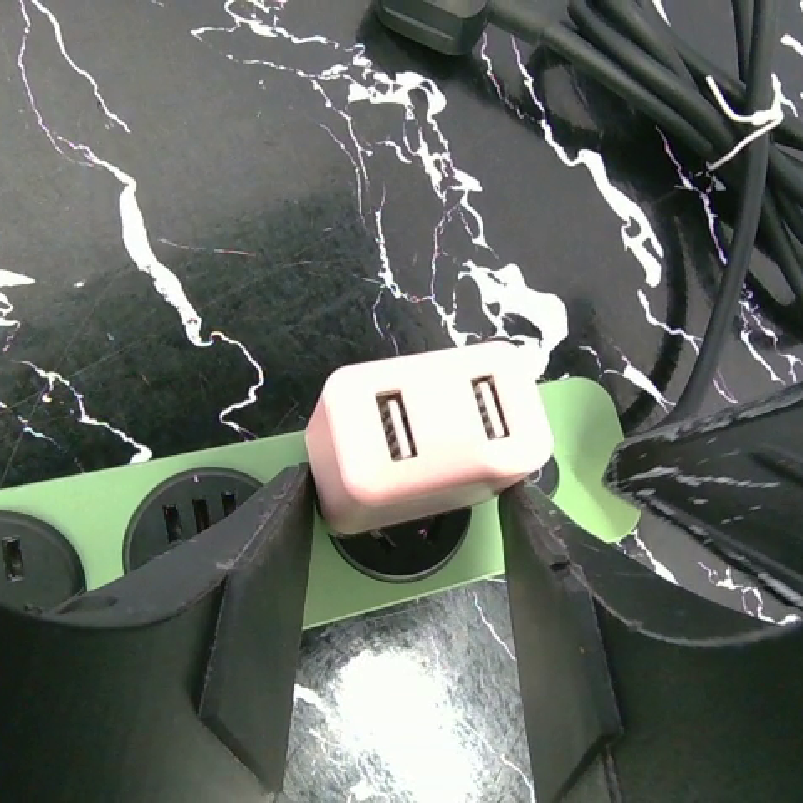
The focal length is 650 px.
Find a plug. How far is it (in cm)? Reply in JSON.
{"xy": [447, 25], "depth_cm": 19.8}
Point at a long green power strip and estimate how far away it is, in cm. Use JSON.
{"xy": [91, 509], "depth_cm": 14.2}
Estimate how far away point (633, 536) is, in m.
0.212
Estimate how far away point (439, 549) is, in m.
0.156
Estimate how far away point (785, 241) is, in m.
0.228
